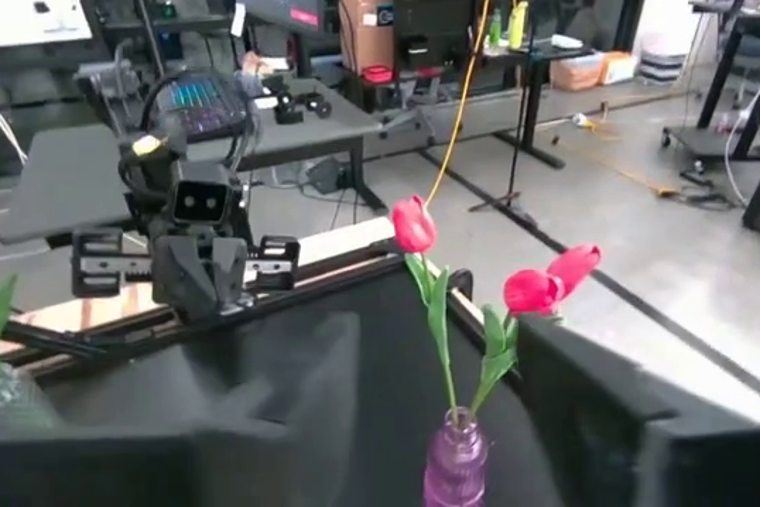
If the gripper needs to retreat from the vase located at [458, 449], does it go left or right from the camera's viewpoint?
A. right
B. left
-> B.
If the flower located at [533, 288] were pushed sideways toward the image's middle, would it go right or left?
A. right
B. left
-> B.
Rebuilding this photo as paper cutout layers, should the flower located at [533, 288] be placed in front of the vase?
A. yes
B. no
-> A.
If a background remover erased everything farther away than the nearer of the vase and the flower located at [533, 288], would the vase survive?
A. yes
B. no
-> B.
